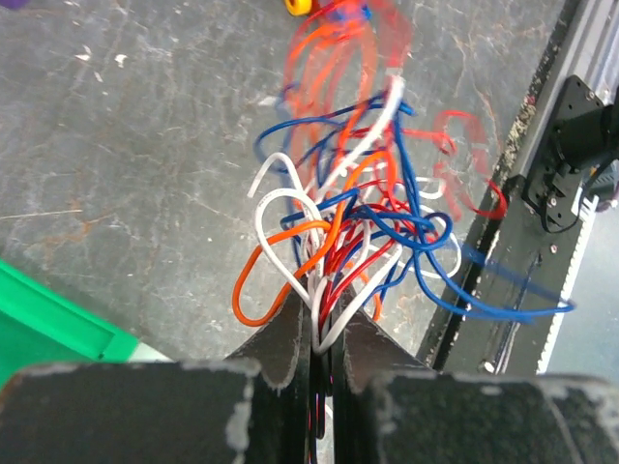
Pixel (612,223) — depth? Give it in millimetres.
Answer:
520 mm.
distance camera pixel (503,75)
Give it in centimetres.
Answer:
48.3 cm.
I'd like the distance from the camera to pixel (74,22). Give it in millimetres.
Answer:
319 mm.
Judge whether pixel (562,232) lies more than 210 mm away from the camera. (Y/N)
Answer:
Y.
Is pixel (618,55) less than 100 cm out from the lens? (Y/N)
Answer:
Y.
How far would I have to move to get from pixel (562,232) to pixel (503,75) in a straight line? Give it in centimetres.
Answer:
19.9 cm.
